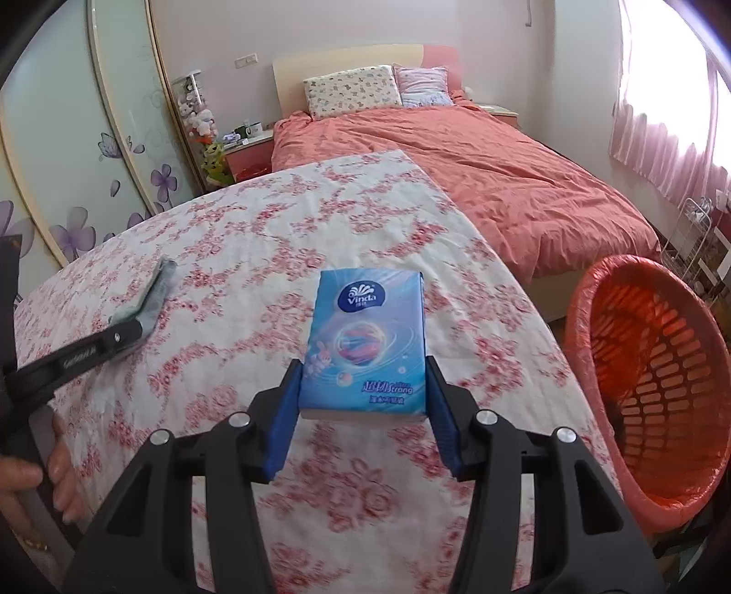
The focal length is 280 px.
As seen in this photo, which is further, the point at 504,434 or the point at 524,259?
the point at 524,259

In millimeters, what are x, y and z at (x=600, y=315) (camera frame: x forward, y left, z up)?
(247, -283, -20)

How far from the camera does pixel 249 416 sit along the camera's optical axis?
7.7cm

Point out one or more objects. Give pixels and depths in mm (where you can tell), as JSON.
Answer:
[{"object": "red-orange plastic lattice laundry basket", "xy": [649, 389]}, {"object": "blue rectangular Vinda tissue pack", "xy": [366, 338], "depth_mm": 116}]

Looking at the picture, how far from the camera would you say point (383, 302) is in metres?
0.127

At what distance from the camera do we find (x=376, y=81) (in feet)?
5.298

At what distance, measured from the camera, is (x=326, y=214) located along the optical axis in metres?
0.276

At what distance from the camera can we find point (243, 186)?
0.369 m

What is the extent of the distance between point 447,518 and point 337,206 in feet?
0.923

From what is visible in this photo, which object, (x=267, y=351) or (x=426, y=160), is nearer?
(x=267, y=351)

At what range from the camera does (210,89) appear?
5.008 feet

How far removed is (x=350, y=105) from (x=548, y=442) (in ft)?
7.047

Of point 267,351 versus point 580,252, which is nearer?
point 267,351

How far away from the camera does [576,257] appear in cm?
59.1

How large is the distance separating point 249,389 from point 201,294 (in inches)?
4.46

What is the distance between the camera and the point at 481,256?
0.213 m

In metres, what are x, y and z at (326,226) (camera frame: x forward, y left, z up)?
(0.260, 0.036, 0.068)

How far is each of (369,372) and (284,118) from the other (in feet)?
7.617
